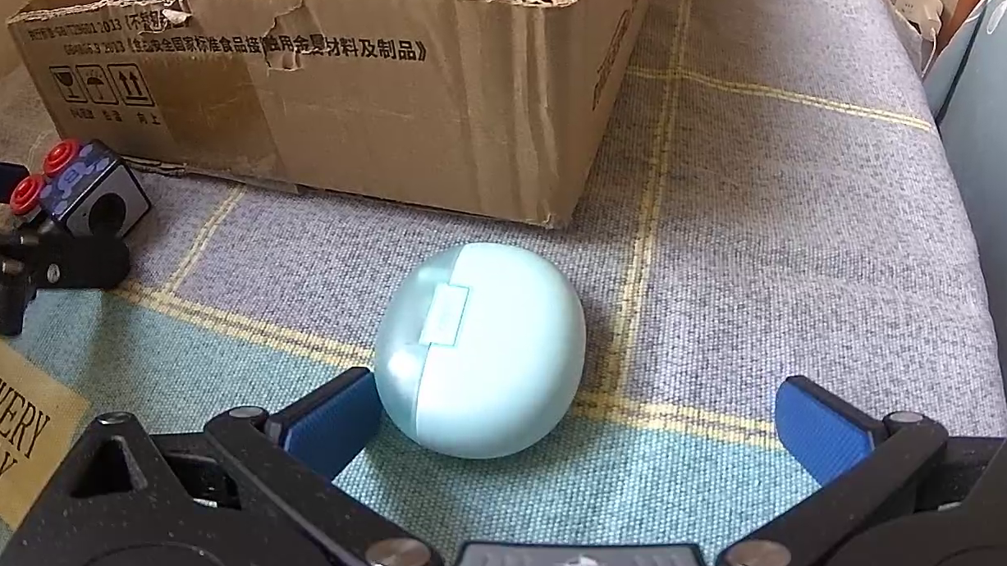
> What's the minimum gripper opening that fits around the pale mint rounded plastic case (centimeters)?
Something like 4.5 centimeters.
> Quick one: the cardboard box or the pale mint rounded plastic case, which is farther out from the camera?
The cardboard box, it's more distant.
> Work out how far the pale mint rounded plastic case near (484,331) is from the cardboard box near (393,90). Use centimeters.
Roughly 7.0 centimeters in a straight line.
